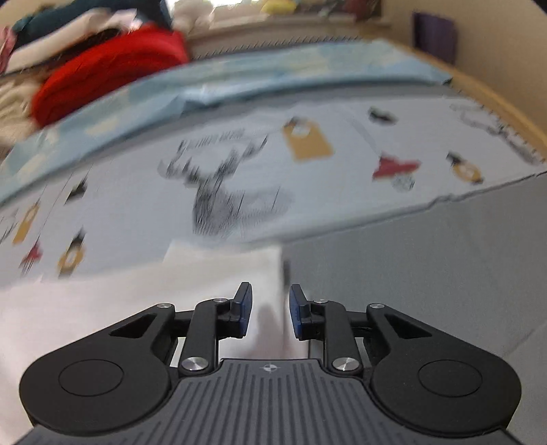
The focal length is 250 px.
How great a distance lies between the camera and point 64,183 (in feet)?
1.39

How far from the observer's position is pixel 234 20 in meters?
0.93

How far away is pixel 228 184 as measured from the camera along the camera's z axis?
1.067 feet

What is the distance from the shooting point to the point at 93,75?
50.1cm

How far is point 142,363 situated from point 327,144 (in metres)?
0.36

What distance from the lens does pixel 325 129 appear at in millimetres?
389

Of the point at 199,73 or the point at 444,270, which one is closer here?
the point at 444,270

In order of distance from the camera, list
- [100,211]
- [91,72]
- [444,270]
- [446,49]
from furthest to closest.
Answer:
1. [446,49]
2. [91,72]
3. [100,211]
4. [444,270]

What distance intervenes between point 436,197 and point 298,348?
24.1 cm

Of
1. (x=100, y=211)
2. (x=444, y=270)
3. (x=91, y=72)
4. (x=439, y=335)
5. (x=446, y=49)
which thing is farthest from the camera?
(x=446, y=49)

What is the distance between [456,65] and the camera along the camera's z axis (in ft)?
2.56

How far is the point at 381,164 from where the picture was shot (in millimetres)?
317

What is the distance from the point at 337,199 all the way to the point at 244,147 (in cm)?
17.8

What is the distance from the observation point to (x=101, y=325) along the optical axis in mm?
205

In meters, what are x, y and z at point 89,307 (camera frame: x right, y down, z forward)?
(-0.200, 0.086, 0.219)

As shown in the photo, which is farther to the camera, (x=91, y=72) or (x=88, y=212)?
(x=91, y=72)

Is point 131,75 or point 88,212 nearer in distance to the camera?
point 88,212

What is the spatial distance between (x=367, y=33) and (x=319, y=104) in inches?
37.92

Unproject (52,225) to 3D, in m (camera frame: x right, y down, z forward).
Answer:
(-0.396, -0.008, 0.335)

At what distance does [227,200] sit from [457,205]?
0.29 meters

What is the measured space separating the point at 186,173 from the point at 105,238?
15.0 cm

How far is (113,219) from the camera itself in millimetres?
313

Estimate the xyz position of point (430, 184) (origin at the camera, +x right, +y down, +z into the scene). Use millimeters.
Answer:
(207, -58, 283)
